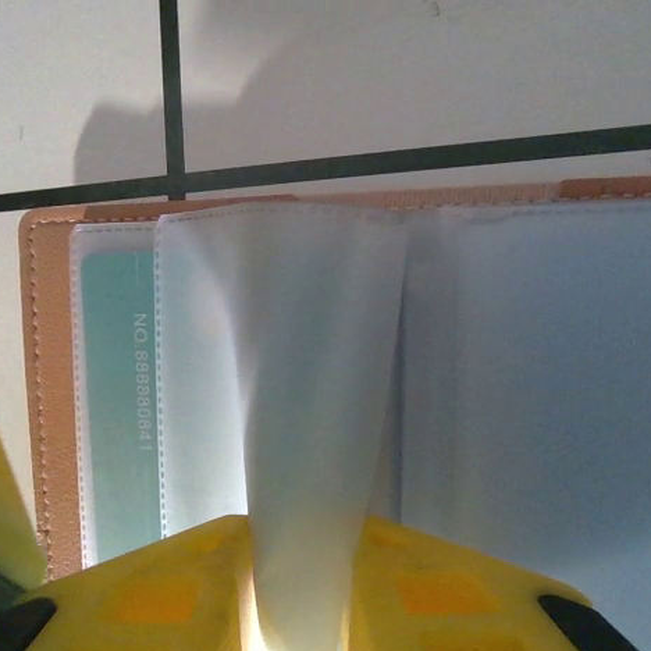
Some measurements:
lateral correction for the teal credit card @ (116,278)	left
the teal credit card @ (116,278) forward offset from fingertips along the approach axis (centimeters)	3.9
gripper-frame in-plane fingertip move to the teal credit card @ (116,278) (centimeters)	left: 3.6 and up: 3.3
